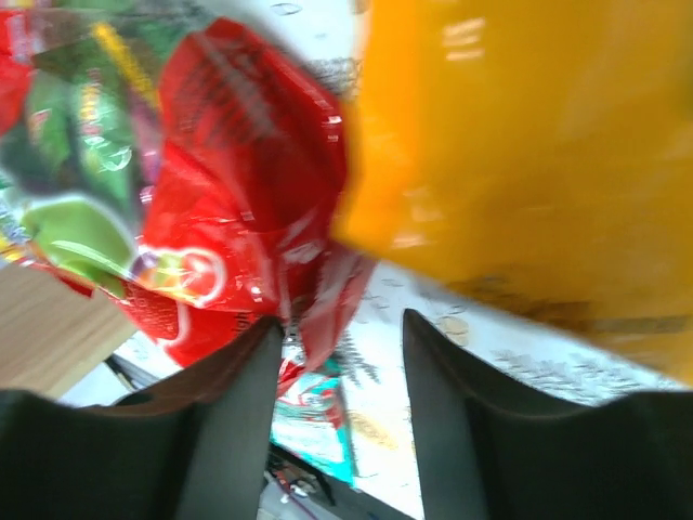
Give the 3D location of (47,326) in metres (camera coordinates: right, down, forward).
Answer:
(-0.249, 0.051, 0.349)

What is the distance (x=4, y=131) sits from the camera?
5.16 inches

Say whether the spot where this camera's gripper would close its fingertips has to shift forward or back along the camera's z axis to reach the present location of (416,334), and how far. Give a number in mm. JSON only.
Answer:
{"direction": "back", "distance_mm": 31}

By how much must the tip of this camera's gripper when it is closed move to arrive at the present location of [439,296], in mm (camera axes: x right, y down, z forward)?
(35, -8, 5)

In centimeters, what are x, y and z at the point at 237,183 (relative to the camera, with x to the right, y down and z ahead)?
(-2.8, -2.1, 11.1)

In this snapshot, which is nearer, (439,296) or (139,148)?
(139,148)

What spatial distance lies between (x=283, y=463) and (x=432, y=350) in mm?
387

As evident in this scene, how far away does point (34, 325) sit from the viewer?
35.1 cm

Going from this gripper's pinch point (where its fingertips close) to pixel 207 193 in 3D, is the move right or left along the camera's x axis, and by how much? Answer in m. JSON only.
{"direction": "left", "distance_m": 0.035}

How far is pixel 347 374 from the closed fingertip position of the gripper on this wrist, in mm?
93

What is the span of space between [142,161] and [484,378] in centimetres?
10.0

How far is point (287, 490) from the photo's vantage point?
498 mm

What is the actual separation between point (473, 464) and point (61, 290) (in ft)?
1.385

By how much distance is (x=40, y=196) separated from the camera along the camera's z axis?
13.1 centimetres

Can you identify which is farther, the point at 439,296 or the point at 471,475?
the point at 439,296

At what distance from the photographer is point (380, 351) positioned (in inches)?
7.88

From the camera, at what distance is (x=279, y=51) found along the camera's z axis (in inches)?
4.91

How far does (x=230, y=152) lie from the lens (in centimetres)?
10.4

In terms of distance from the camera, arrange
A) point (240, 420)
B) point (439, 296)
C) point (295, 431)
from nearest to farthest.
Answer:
point (240, 420)
point (439, 296)
point (295, 431)

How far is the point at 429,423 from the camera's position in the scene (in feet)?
0.326

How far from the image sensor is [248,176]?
0.111 metres

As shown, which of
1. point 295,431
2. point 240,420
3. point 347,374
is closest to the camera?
point 240,420

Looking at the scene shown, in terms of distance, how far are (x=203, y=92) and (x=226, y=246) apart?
0.040 metres

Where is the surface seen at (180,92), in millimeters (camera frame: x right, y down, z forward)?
(-41, -43, 105)

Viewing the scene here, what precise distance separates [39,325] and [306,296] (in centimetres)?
33.3

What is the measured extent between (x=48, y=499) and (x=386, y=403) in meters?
0.205

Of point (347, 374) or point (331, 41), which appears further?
point (347, 374)
